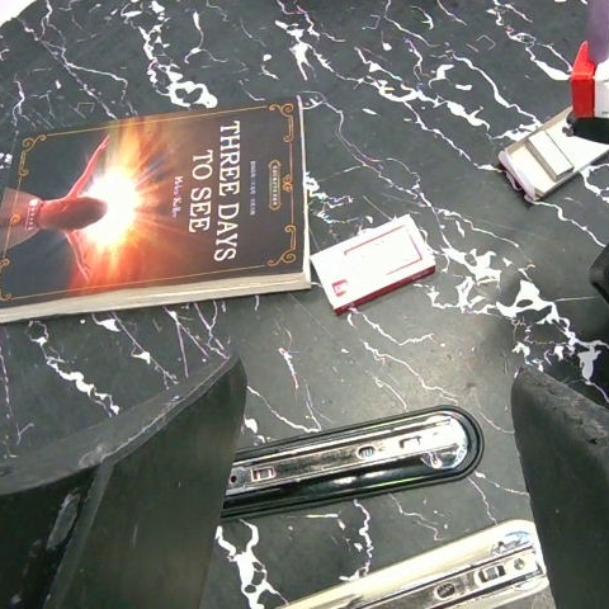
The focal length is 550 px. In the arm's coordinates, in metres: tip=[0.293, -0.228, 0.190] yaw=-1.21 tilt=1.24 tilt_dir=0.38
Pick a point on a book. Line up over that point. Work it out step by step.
Book: pixel (155, 202)
Going straight down, the gripper lands at: (393, 446)
Gap right in the image ≈ -0.156 m
Gap up in the image ≈ 0.158 m
Image right, in the arm's axes = (cos(yaw), sin(yaw)) = (cos(-1.21), sin(-1.21)) = (0.353, -0.936)
Image up, in the arm's axes = (-sin(yaw), cos(yaw)) = (0.936, 0.353)
Move = gap right × image right + gap up × image up = -0.156 × (0.353, -0.936) + 0.158 × (0.936, 0.353) = (0.093, 0.202) m
New position = tip + move = (0.293, -0.228) + (0.093, 0.202) = (0.386, -0.026) m
Length of the move = √(0.093² + 0.202²) = 0.222 m
Lined up before moving (within 0.02 m)? 0.222 ≥ 0.02, so no
